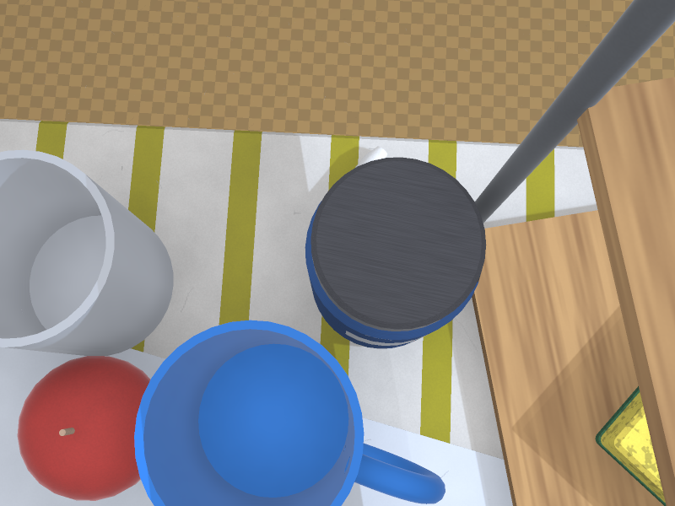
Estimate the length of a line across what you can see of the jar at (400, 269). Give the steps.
Physical size: about 6.7 cm
Edge pixels: (373, 160), (418, 338)
Apparent size = sqrt((418 - 373)^2 + (338 - 160)^2) = 184 px
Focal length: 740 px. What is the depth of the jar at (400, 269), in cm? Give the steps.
Distance from the camera = focal length * physical size / apparent size = 740 * 6.7 / 184 = 26.9 cm
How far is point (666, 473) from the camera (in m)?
0.170
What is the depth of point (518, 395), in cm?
34.0
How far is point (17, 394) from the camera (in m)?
0.347
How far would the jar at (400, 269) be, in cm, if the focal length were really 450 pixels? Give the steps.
Distance from the camera = focal length * physical size / apparent size = 450 * 6.7 / 184 = 16.4 cm
